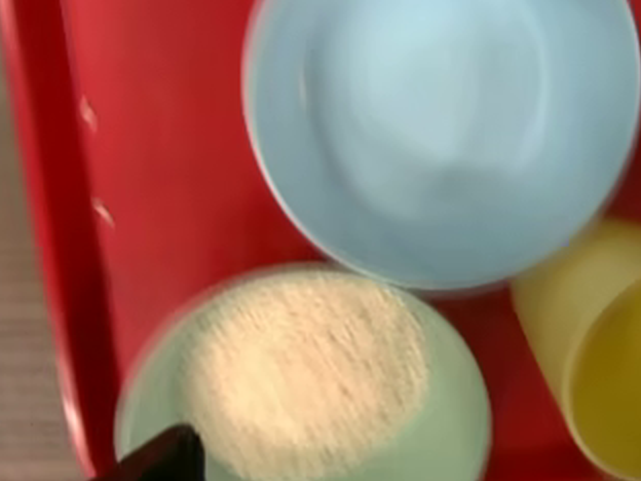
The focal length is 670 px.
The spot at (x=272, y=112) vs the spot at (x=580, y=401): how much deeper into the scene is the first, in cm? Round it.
3
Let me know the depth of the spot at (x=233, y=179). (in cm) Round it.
24
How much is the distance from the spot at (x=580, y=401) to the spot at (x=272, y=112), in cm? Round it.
13
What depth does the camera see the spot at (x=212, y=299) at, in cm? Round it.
25
